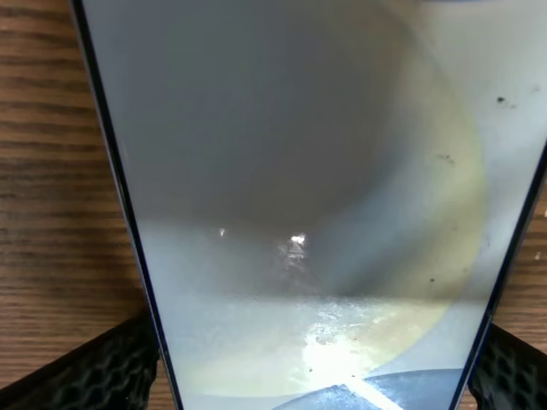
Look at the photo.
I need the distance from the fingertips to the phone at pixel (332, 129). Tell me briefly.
Close to 5.8 cm.
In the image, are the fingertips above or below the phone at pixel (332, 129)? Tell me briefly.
In the image, the fingertips are below the phone at pixel (332, 129).
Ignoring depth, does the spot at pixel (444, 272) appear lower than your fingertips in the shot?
No.
